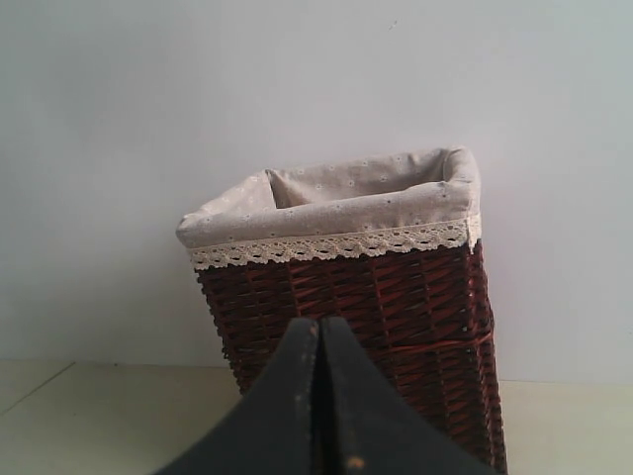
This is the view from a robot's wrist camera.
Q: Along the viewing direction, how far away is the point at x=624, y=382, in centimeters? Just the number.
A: 66.7
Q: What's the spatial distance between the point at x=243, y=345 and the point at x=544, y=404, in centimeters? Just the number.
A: 42.0
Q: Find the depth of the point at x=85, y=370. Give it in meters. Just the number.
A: 1.005
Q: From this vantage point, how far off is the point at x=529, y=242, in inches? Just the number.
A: 25.1
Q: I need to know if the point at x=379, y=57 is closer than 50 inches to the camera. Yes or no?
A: Yes.
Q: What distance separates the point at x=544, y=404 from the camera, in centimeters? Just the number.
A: 66.2
